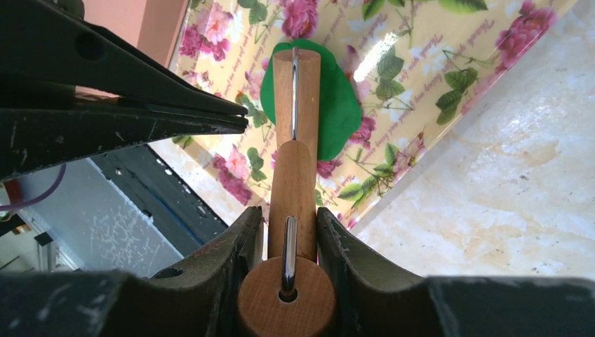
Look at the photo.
Work out how far the surface at [271, 124] is from the camera's viewpoint. Give it in centimetres. Tell me briefly.
The surface at [271, 124] has a depth from the camera of 26.5 centimeters.
Say the depth of the surface at [530, 83]. Give it in centimetres. Tell me briefly.
The surface at [530, 83] sits 16.9 centimeters from the camera.
Based on this photo, what's the distance between the surface at [370, 61] and the surface at [530, 83], in centimetres? Tell me briefly.
A string stretched from the surface at [370, 61] to the surface at [530, 83] would measure 9.2 centimeters.
